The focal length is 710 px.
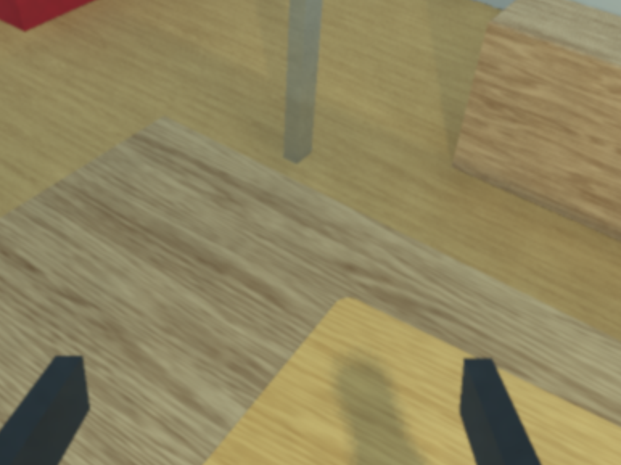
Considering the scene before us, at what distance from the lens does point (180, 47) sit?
214.5 cm

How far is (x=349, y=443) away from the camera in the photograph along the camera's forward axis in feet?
1.469

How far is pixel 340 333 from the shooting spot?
0.515m

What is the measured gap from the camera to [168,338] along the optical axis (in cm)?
50.3

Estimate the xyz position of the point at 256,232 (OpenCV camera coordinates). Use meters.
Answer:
(-0.045, 0.000, 0.591)

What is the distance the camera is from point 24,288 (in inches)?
20.85

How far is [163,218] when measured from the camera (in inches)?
23.52

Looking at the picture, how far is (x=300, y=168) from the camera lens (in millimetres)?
1747

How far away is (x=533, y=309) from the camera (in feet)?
1.787

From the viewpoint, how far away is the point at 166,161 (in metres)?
0.654
